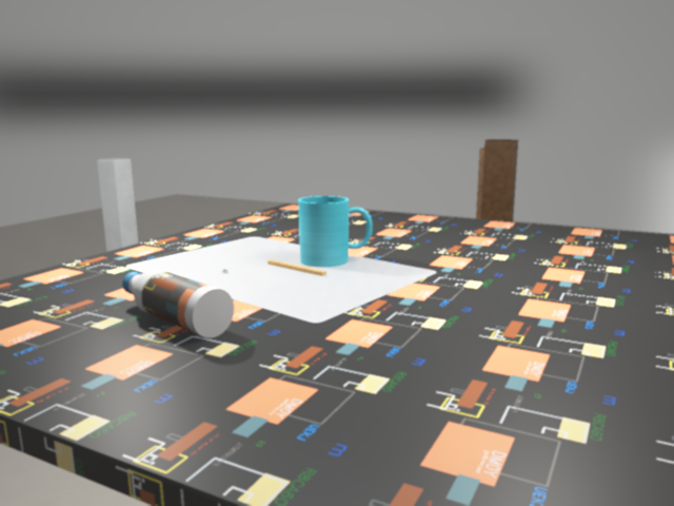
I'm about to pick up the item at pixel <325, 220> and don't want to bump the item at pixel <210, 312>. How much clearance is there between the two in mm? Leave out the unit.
264
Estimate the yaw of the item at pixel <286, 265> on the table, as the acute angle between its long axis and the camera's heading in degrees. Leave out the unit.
52
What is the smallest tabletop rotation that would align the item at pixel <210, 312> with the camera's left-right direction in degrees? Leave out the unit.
42
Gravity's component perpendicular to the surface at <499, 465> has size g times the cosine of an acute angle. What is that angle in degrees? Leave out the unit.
0
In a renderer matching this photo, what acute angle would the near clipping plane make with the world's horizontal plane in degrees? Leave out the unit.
76
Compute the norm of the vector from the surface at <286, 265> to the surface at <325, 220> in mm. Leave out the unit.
98
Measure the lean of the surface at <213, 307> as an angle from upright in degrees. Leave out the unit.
0
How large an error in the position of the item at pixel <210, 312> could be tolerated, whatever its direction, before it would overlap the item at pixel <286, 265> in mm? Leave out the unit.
230
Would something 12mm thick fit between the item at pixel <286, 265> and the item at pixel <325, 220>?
yes
